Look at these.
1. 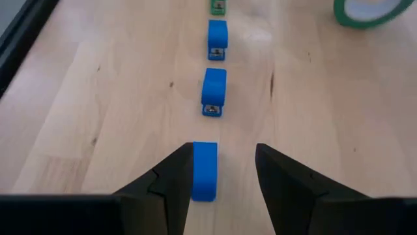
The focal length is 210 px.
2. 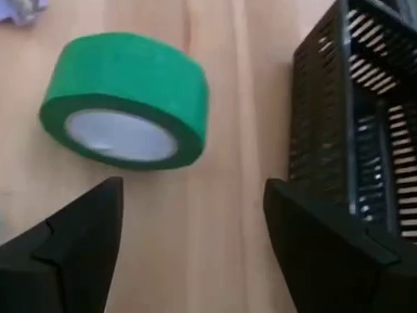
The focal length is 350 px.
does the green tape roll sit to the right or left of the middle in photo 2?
left
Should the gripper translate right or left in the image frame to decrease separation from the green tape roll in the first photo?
right
